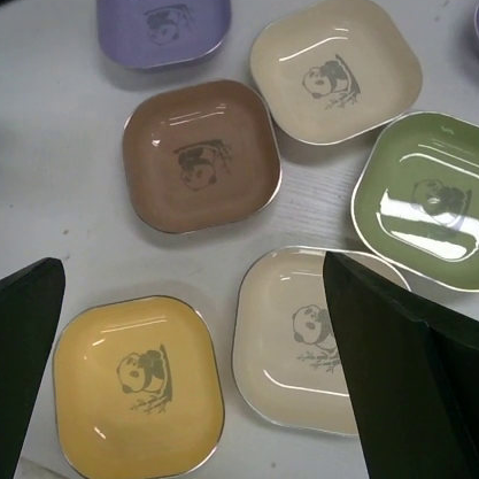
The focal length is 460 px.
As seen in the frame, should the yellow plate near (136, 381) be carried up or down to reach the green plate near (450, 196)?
up

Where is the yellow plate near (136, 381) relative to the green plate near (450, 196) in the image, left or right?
left

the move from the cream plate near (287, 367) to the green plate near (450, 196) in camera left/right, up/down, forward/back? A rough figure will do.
6in right, 6in up, 1in forward

